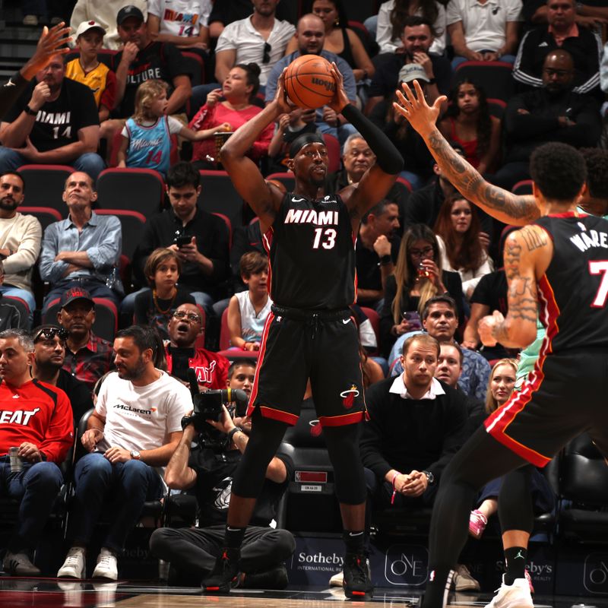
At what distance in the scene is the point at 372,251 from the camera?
57.7 ft

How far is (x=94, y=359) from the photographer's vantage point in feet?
51.2

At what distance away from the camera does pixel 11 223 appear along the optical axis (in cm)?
1753

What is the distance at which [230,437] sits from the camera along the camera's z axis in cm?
1252

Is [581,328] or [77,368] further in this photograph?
[77,368]

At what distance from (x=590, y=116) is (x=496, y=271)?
11.2 feet

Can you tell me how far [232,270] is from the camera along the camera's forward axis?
17.7m

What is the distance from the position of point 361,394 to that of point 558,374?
2.46 m

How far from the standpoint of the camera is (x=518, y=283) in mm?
7734

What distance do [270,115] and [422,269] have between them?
5.98 metres

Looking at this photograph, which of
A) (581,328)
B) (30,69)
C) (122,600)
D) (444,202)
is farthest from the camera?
(444,202)

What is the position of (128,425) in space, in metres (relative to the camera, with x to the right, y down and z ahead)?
(-1.16, 0.81, 13.80)

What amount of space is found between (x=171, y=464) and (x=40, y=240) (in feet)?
17.5

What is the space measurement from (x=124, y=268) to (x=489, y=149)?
151 inches

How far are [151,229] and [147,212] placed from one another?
1553mm

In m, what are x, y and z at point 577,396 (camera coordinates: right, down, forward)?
(1.02, 0.34, 7.75)

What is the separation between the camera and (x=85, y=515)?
12.8m

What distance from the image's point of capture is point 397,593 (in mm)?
12141

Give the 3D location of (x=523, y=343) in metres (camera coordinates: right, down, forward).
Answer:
(0.81, 0.15, 7.70)

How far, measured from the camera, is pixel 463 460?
8031 millimetres

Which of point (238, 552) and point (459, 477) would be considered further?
point (238, 552)

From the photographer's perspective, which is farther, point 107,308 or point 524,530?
point 107,308

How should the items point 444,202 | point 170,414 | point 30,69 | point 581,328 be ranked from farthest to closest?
point 444,202 → point 170,414 → point 30,69 → point 581,328
